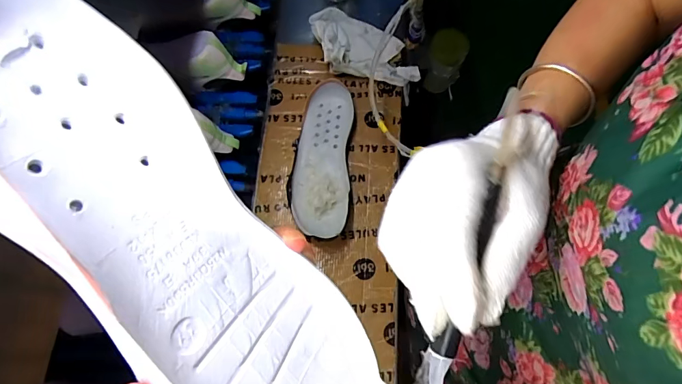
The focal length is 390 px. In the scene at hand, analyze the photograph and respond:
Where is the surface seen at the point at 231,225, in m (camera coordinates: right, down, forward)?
(-0.058, 0.017, 0.204)

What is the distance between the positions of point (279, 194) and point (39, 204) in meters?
0.478

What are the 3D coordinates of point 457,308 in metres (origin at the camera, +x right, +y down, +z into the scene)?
(0.060, 0.060, 0.200)

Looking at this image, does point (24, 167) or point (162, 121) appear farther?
point (162, 121)

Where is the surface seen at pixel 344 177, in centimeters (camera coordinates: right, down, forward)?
(0.6, -2.2, 60.3)

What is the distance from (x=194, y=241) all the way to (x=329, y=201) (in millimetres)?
400

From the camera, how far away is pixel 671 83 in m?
0.195

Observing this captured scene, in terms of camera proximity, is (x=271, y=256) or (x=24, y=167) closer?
(x=24, y=167)

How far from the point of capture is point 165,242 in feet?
0.592

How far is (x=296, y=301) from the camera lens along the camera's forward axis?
0.233m

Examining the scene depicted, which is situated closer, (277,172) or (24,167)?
(24,167)

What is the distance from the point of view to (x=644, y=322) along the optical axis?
0.177 m

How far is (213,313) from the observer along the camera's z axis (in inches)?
7.52

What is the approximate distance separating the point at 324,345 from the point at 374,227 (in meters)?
0.383

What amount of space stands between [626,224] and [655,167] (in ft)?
0.098

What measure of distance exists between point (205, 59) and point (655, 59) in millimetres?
599

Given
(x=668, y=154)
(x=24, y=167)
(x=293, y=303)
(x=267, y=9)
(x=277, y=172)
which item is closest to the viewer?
(x=24, y=167)

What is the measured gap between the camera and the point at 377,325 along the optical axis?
1.864 feet

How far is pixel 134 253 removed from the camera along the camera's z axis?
0.169m

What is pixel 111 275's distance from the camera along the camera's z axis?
0.159 metres

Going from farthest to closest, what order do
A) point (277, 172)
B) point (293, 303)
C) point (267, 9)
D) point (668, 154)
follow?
point (267, 9), point (277, 172), point (293, 303), point (668, 154)

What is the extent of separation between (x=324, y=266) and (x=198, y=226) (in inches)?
16.23

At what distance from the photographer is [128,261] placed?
0.166 m
